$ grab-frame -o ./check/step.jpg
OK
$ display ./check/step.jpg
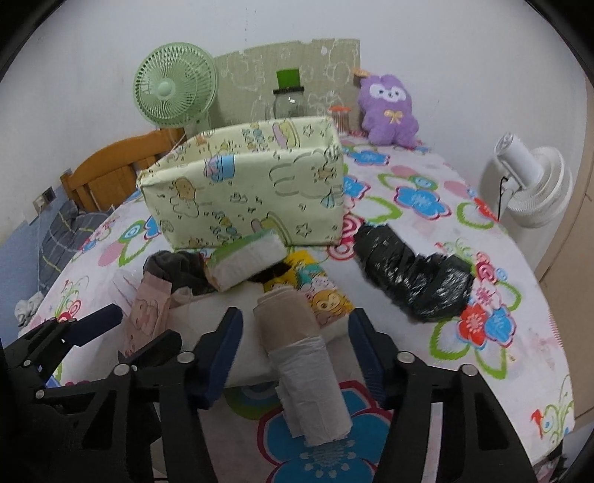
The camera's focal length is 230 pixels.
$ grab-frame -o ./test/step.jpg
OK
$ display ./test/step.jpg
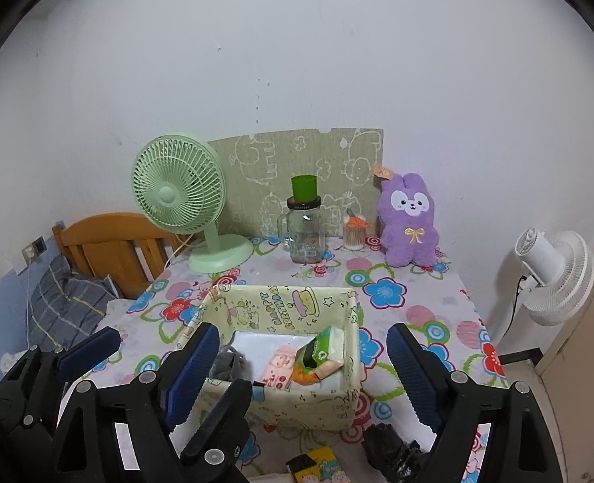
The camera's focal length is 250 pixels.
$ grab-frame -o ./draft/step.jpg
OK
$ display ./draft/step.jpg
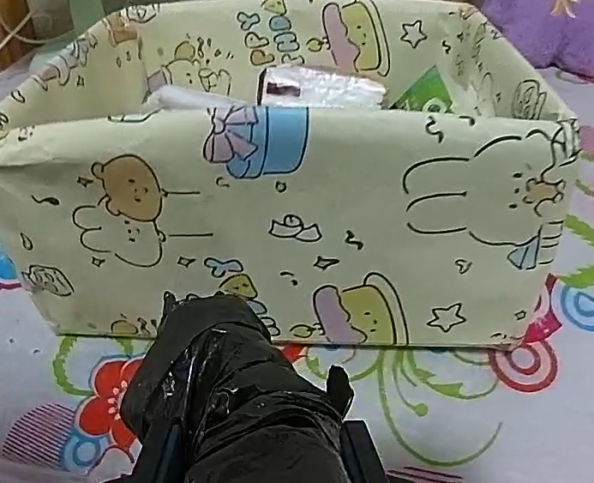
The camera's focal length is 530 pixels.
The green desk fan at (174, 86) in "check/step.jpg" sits 32.8 cm from the camera.
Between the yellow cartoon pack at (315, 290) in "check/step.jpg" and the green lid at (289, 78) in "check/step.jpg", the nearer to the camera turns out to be the yellow cartoon pack.
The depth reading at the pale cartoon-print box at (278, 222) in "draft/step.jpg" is 15.9 cm.
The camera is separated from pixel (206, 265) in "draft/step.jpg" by 17.1 cm.
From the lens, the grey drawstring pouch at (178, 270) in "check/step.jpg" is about 16.4 cm away.
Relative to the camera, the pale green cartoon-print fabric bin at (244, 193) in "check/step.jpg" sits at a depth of 18.4 cm.
